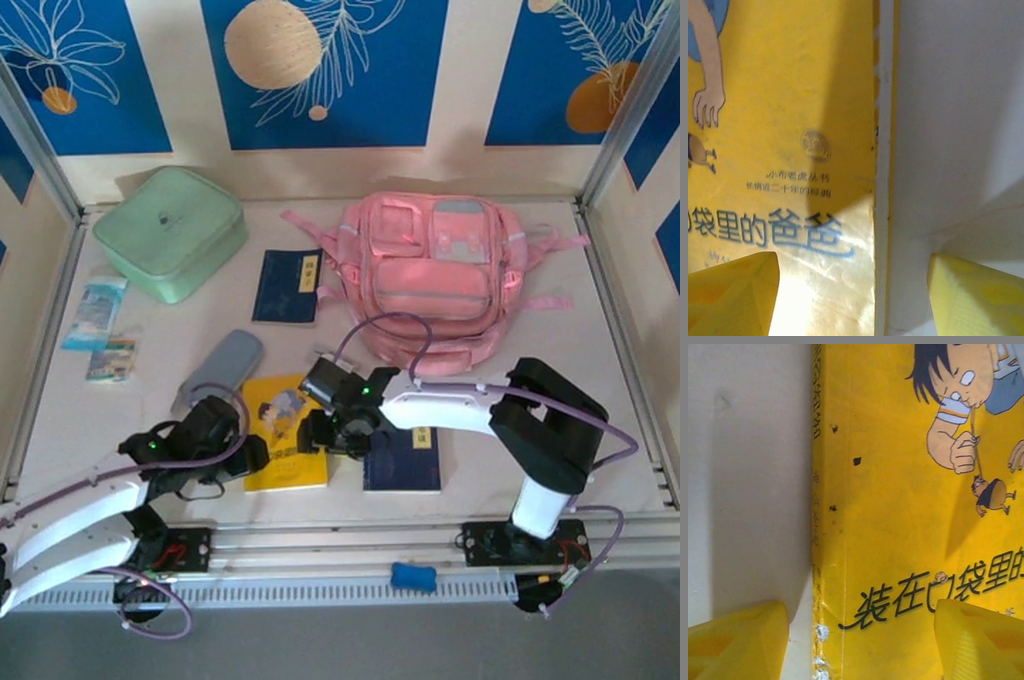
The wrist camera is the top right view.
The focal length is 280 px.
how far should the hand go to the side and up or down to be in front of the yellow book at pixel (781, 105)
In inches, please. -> left by 0.9, up by 2.0
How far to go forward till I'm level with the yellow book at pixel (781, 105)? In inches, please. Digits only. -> 0.6
